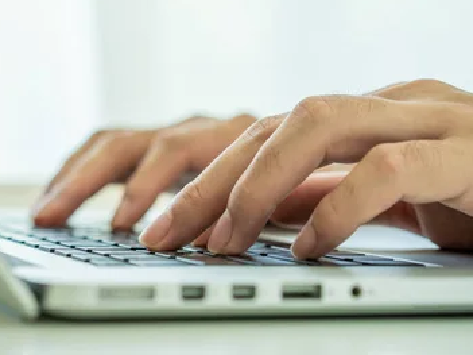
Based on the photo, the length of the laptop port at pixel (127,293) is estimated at 0.016 m.
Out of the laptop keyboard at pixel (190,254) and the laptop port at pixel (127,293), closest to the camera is the laptop port.
